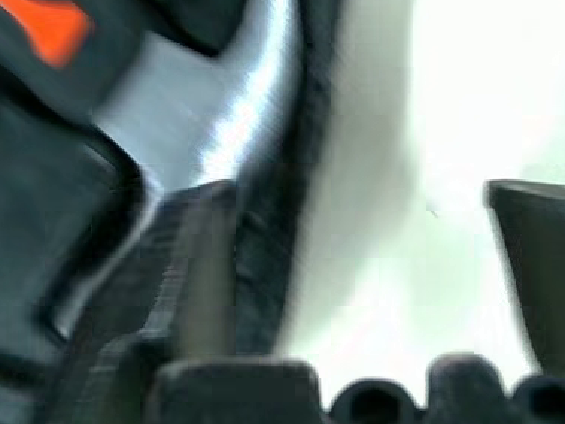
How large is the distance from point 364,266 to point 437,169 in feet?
0.087

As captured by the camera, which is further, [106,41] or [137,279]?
[106,41]

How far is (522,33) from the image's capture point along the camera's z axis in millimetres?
127

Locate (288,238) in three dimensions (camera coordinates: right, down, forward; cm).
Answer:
(0.1, 0.6, 13.4)

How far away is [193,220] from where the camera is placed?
0.101 meters

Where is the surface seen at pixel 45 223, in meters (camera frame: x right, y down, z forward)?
(-0.049, 0.002, 0.126)

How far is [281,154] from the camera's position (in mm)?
132

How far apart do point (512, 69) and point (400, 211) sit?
4.0cm

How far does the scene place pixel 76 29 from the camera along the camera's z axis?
0.121 meters

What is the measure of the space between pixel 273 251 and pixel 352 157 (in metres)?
0.027

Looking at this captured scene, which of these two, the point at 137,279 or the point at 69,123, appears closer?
the point at 137,279

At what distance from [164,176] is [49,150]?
0.024 metres

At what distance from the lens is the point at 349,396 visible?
63mm

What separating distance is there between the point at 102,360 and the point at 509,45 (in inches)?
4.17

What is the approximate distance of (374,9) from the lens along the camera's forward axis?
13.1 centimetres

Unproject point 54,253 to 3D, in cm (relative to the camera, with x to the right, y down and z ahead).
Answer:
(-4.7, 0.8, 12.6)

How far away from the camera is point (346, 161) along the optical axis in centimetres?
12.9

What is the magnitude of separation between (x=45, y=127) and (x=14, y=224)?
21 millimetres

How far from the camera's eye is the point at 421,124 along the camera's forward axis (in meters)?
0.128

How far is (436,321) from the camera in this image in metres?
0.123
